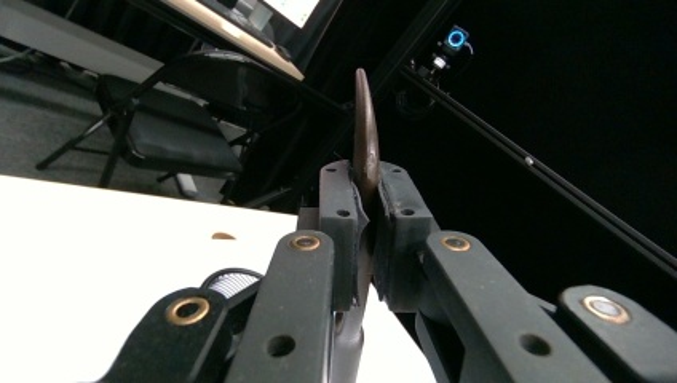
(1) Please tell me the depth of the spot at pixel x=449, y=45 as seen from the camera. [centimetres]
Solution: 124.2 cm
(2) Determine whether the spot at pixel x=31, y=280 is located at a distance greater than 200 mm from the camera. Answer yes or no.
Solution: Yes
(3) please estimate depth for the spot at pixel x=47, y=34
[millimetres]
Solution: 1206 mm
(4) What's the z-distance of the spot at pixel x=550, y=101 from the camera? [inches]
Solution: 40.7 in
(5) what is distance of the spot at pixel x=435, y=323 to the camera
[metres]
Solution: 0.078 m
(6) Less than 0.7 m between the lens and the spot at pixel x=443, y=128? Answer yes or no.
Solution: No
